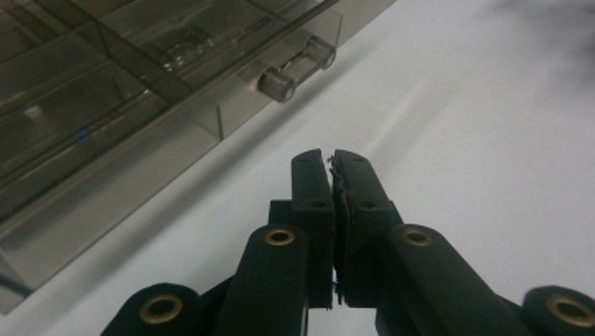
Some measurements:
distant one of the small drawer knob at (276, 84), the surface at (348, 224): the small drawer knob at (276, 84)
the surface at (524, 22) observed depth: 12.4 inches
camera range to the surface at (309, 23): 5.1 inches
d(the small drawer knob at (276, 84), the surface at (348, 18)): 2.1 inches
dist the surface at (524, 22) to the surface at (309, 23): 11.1 inches
